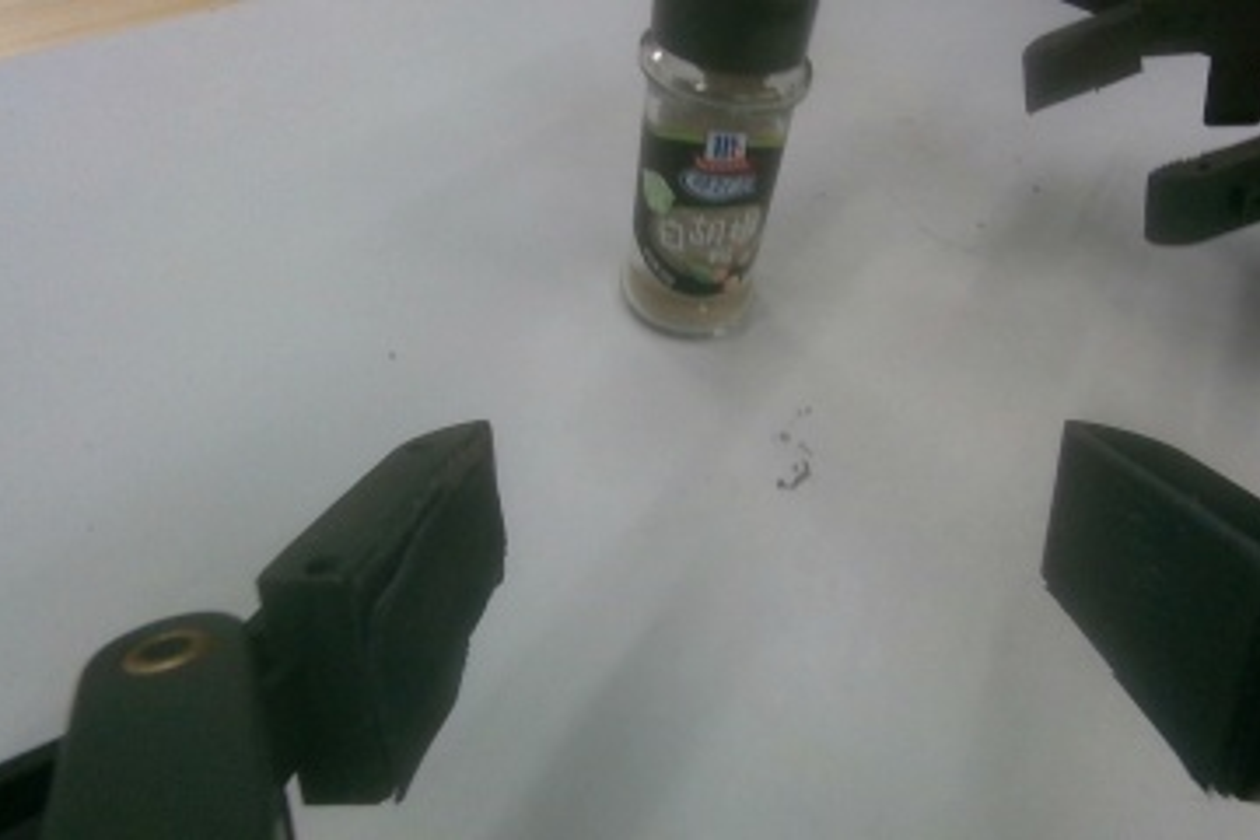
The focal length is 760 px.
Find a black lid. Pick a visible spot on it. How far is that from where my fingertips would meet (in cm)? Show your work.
Where the fingertips would meet: pixel (765, 470), depth ≈ 11.4 cm
Black lid: pixel (743, 36), depth ≈ 16.1 cm
Ahead = object depth - fingertip depth = 16.1 - 11.4 = 4.7 cm
Right of the fingertips ≈ 0.0 cm
Down from the fingertips ≈ -8.9 cm
Distance = √(ahead² + right² + down²) = √(4.7² + 0.0² + (-8.9)²) = 10.1 cm
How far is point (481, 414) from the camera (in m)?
0.201
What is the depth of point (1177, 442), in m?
0.238
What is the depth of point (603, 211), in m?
0.266
